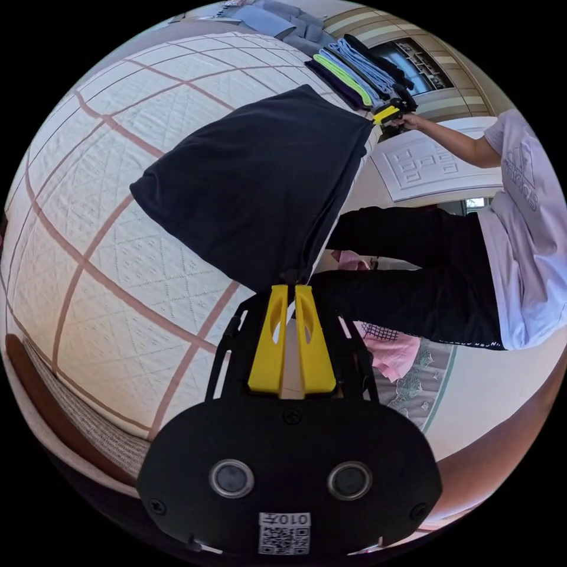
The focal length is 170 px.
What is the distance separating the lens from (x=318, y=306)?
0.335 ft

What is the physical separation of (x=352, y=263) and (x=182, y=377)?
773mm

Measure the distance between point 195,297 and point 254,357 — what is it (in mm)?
133

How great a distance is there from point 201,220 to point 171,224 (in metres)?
0.034

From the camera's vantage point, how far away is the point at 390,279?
354 millimetres

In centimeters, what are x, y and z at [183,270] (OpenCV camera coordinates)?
(-11.2, -2.1, 16.3)

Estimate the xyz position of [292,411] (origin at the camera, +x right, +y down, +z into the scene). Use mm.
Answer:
(2, 42, 48)

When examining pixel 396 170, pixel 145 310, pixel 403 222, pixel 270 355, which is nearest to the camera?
pixel 270 355

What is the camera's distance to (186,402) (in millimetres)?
164

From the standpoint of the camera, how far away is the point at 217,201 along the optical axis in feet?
0.531

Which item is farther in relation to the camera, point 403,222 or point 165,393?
point 403,222

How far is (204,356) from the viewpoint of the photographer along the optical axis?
178 mm

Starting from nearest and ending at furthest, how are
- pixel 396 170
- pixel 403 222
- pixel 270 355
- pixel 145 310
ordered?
pixel 270 355
pixel 145 310
pixel 403 222
pixel 396 170

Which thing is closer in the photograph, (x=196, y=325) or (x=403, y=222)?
(x=196, y=325)

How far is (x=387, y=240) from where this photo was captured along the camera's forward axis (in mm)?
427

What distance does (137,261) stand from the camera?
13.5 cm

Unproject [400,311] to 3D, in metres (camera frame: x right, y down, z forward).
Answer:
(0.265, 0.051, 0.327)

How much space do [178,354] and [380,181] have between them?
2.305m

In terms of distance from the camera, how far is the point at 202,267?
6.88 inches

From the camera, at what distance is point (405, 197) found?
5.082ft

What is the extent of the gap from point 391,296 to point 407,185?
204.7 cm

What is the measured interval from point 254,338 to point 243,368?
1.8 centimetres

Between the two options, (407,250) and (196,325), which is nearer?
(196,325)
